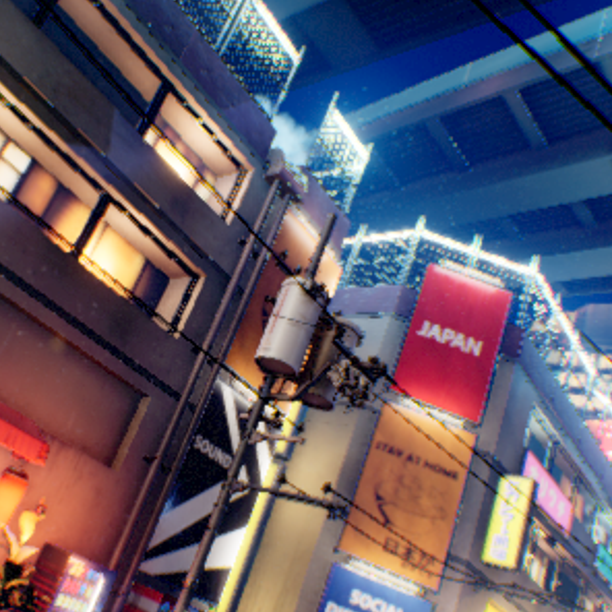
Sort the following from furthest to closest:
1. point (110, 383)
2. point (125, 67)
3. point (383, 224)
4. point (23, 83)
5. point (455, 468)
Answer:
point (383, 224)
point (455, 468)
point (125, 67)
point (110, 383)
point (23, 83)

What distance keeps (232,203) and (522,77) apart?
700 inches

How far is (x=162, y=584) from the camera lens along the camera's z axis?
42.7 feet

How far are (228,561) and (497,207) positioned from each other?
912 inches

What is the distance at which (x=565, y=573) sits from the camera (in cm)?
2557

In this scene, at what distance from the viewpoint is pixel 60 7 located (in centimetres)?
1287

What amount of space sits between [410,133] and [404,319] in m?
15.0

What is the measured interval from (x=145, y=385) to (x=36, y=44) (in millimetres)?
6569

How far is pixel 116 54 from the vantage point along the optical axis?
1368cm

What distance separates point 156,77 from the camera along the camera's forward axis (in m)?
13.9

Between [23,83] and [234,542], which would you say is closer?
[23,83]

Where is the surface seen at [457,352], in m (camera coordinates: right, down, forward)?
(4.16, 1.40, 19.99)

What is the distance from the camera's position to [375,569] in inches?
668

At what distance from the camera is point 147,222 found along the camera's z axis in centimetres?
1310

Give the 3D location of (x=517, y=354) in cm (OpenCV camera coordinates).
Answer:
(594, 149, 2059)

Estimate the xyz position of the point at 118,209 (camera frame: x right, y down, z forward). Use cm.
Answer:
(-382, -192, 1303)

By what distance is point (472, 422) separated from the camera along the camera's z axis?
63.0 ft

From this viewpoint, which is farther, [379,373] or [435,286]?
[435,286]

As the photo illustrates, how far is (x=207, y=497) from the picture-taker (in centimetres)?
1386

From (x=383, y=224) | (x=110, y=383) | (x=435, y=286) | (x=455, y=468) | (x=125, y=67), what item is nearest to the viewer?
(x=110, y=383)

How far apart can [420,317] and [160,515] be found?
10488 millimetres

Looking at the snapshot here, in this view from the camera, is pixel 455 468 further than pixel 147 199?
Yes

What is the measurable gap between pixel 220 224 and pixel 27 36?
17.9 feet
